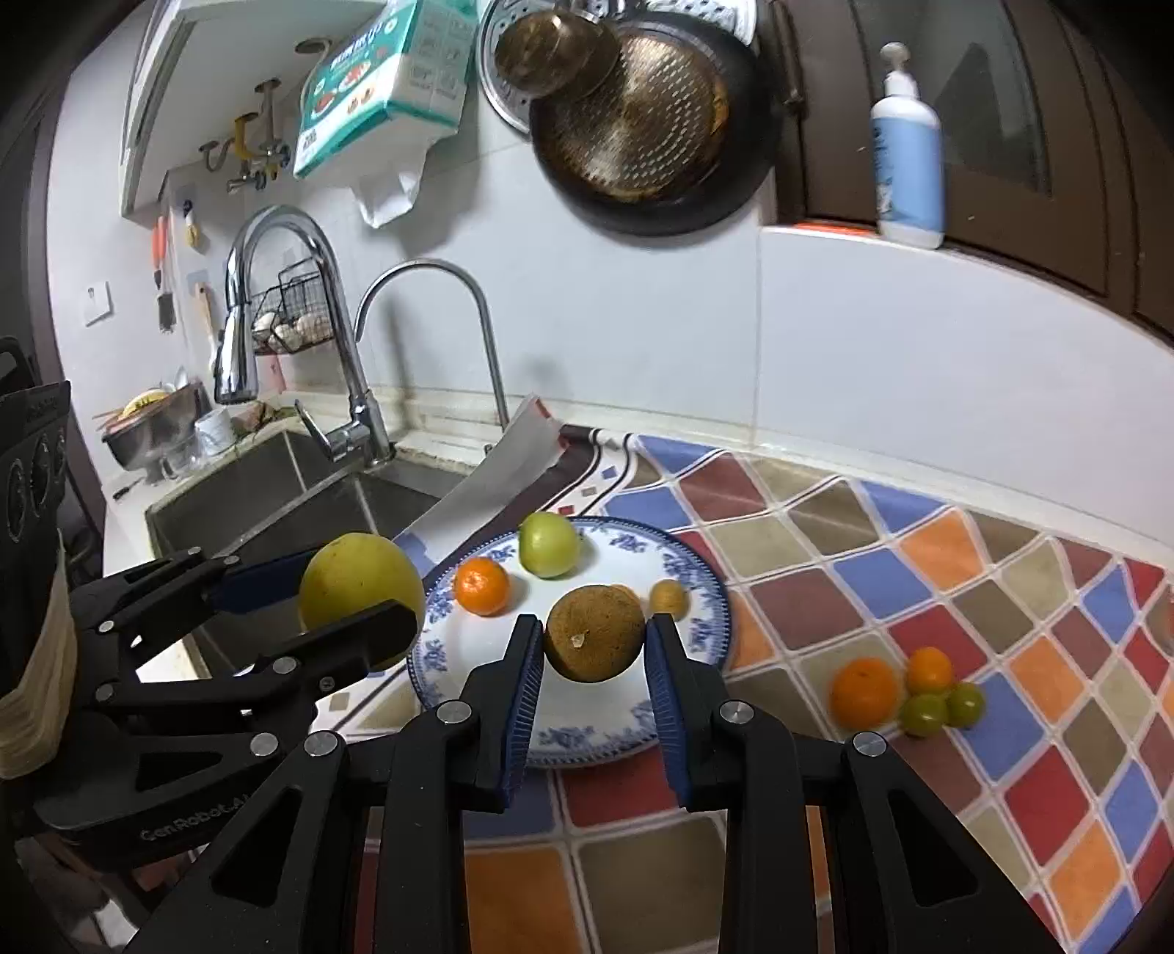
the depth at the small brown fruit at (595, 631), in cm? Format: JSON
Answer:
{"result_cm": 11.3}
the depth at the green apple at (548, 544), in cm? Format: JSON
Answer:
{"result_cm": 32.2}
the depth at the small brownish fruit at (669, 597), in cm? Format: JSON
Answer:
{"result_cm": 28.9}
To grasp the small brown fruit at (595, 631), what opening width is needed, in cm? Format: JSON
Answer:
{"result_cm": 2.6}
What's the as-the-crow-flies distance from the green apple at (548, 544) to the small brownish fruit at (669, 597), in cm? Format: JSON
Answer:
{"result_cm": 9.4}
